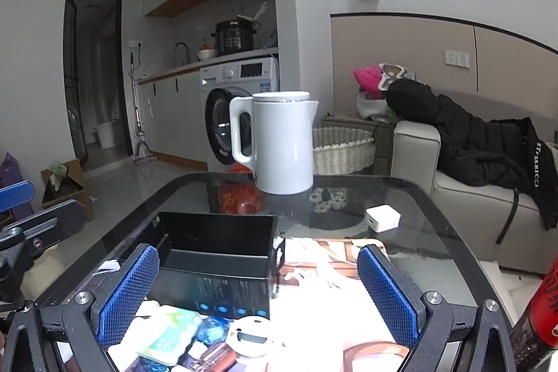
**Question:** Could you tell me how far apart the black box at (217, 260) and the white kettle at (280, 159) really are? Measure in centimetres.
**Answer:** Roughly 27.1 centimetres

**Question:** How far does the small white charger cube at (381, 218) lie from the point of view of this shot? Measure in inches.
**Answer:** Roughly 14.9 inches

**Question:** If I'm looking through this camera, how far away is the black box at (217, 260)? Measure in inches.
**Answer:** Roughly 13.2 inches

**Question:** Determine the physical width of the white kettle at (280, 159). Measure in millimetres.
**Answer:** Roughly 194 millimetres

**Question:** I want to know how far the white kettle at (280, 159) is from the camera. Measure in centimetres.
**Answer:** Roughly 52.4 centimetres

